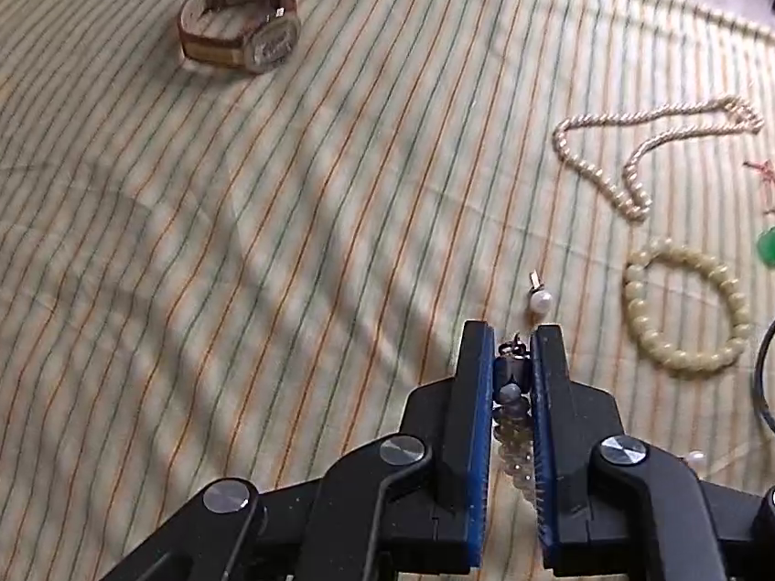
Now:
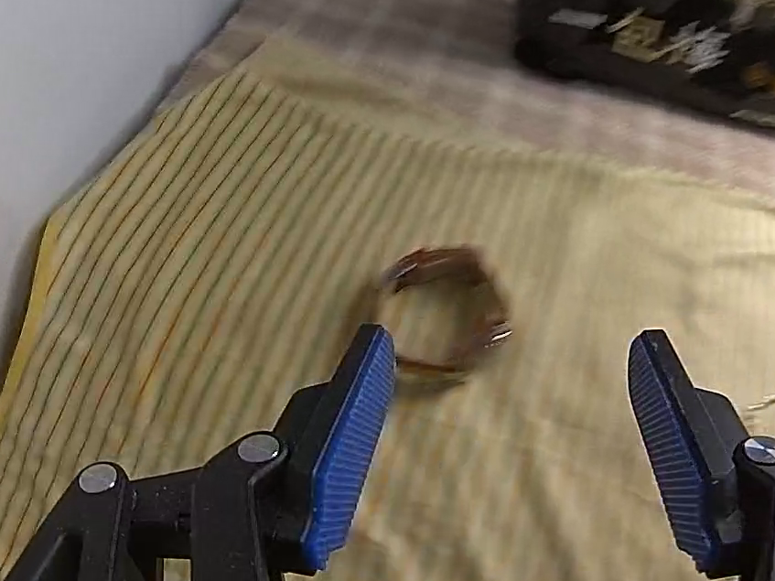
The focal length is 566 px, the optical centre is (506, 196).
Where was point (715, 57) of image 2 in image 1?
out of view
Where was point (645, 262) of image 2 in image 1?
[450, 0]
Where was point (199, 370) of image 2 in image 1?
[38, 81]
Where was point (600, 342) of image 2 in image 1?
[393, 52]
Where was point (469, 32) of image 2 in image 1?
out of view
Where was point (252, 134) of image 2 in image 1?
out of view
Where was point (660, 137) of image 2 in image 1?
out of view
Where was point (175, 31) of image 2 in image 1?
out of view
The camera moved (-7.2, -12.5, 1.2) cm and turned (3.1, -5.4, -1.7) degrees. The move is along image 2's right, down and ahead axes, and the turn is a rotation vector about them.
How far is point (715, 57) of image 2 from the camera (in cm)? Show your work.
In image 1: out of view, so can't triangulate
Estimated depth ≈ 33.2 cm
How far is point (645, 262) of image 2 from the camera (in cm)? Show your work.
In image 1: (450, 0)
Lens distortion: too large to triangulate
Estimated depth ≈ 28.7 cm
